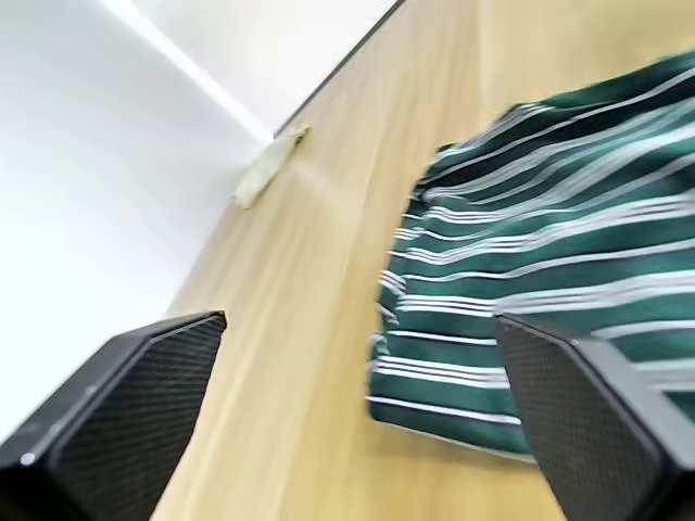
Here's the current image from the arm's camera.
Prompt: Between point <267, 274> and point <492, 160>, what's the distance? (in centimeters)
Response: I get 31.0 cm.

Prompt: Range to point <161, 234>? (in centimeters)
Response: The depth is 74.3 cm.

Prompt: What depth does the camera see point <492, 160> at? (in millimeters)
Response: Somewhere near 230 mm.

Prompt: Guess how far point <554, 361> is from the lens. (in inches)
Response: I'd say 2.7 in.

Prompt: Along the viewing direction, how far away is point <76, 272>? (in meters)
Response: That's 0.616 m.

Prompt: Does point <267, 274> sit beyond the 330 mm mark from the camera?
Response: Yes

